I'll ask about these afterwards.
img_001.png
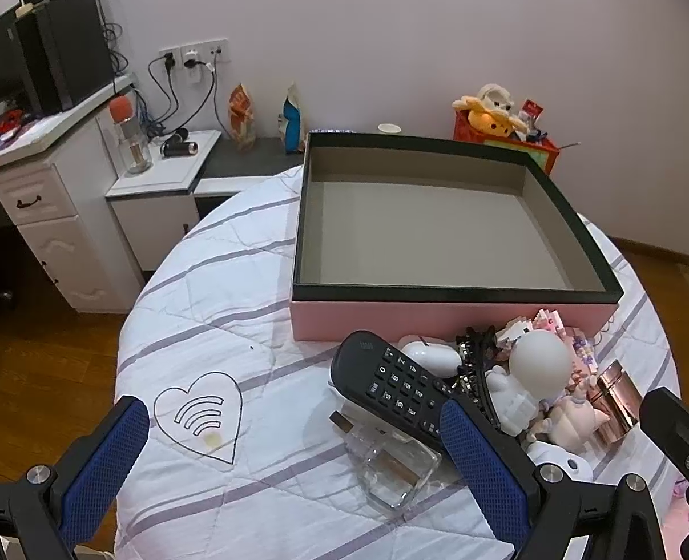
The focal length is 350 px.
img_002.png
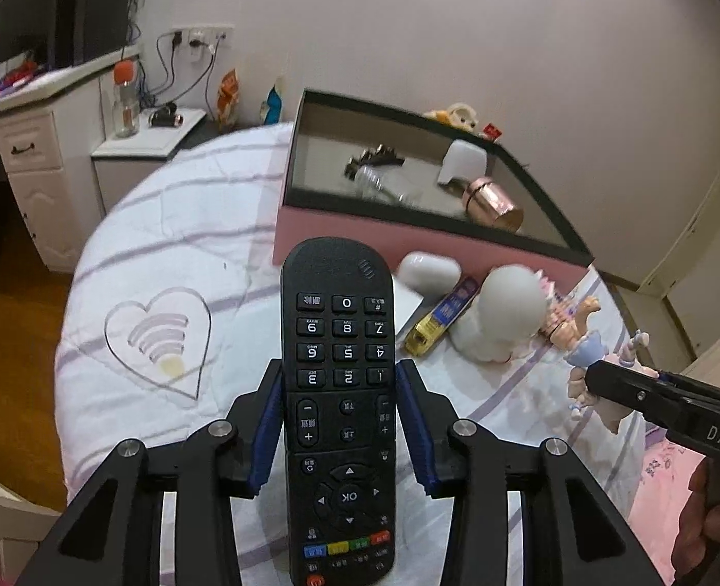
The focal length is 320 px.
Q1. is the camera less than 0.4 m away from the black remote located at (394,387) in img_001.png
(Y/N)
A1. Y.

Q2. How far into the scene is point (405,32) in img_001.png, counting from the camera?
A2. Approx. 0.917 m.

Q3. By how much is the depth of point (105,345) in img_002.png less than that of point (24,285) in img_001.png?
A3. 1.024 m.

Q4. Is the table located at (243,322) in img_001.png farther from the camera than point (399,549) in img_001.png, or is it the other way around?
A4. The table located at (243,322) in img_001.png.

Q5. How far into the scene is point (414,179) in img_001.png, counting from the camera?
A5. Approx. 0.410 m.

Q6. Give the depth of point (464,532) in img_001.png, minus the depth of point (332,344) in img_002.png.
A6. 0.056 m.

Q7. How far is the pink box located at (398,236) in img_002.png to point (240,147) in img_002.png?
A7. Approx. 0.211 m.

